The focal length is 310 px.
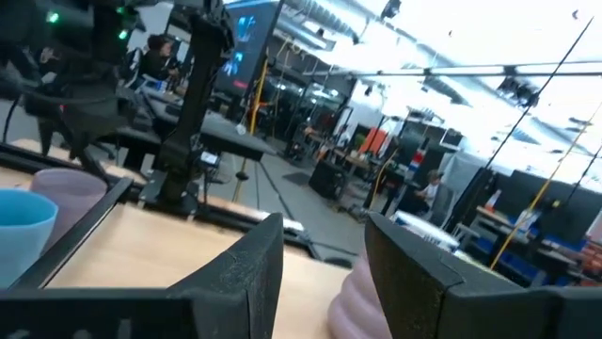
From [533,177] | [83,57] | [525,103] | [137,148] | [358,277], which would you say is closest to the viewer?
[358,277]

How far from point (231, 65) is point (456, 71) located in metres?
3.86

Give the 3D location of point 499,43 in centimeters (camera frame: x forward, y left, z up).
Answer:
(349.7, -232.5, 146.9)

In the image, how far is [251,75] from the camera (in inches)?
40.49

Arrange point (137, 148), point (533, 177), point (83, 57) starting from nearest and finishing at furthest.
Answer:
1. point (83, 57)
2. point (137, 148)
3. point (533, 177)

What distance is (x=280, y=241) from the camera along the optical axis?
0.292ft

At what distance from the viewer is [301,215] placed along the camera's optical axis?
10.203ft

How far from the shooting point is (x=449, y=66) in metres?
4.12

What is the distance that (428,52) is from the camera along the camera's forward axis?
4440mm

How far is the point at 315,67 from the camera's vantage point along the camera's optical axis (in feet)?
15.35

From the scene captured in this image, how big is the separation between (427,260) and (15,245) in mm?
416

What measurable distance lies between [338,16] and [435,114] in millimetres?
1998

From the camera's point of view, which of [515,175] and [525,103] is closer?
[515,175]

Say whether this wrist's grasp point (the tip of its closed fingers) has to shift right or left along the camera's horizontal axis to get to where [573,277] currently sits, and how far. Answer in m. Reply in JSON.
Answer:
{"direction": "right", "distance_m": 1.940}

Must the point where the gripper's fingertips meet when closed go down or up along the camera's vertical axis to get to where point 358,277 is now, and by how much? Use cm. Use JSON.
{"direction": "down", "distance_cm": 7.6}

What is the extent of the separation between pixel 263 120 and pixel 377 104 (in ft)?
5.80

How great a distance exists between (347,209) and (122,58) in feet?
12.63

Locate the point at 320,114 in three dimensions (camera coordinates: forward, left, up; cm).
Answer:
(474.3, -34.0, 87.3)

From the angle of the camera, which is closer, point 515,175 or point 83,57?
point 83,57

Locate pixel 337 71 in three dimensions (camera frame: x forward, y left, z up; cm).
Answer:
(467.2, -59.6, 152.6)

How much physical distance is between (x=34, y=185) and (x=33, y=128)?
477 mm

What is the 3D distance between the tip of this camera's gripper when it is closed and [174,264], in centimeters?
23.3

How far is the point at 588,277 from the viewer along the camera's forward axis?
2052 mm

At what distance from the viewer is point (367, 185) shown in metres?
4.25

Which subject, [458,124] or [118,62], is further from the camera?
[458,124]

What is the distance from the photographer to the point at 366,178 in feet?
14.01

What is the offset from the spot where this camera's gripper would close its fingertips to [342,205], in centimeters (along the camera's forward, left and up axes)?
(400.8, -58.9, -45.2)
